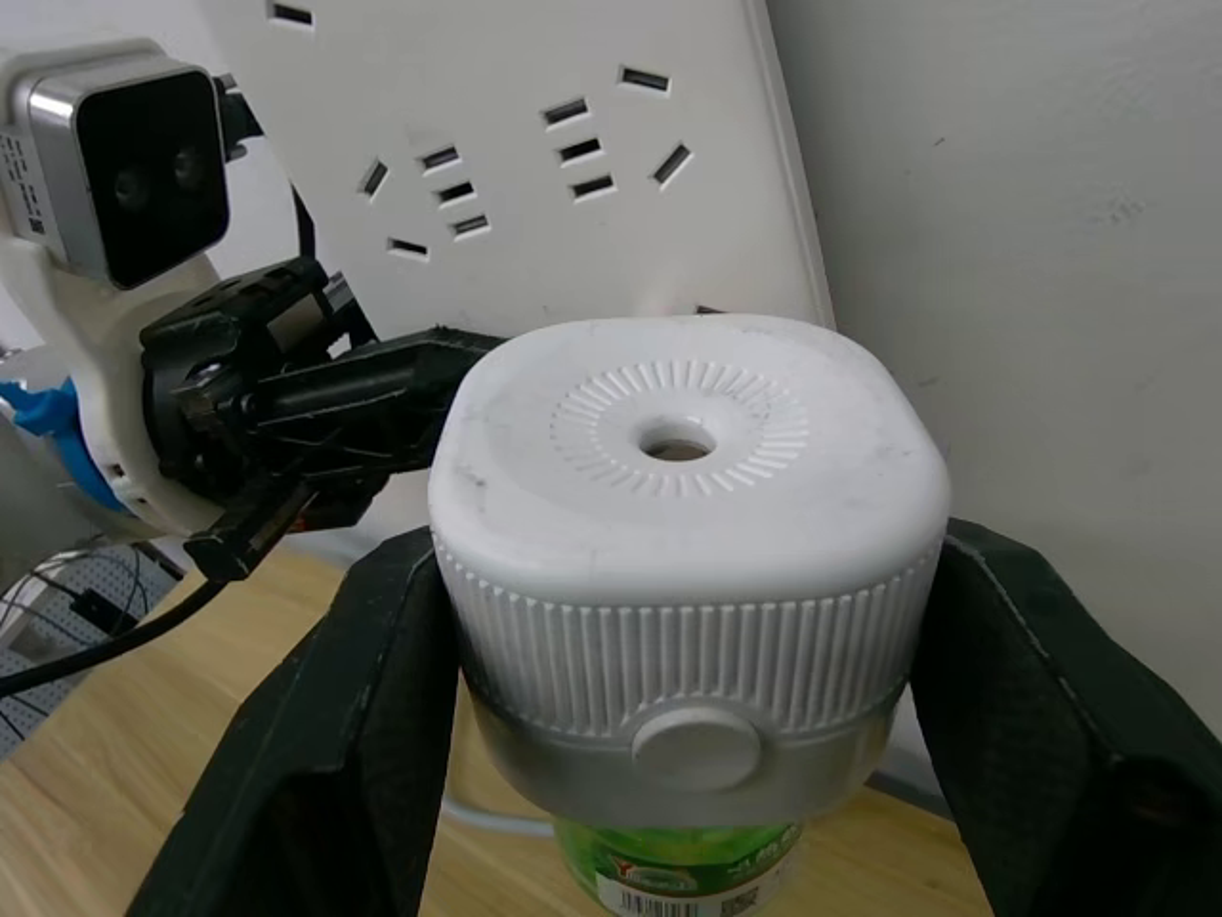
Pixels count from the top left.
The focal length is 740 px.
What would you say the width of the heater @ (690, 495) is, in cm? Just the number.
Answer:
4.9
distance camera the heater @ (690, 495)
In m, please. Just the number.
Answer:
0.074
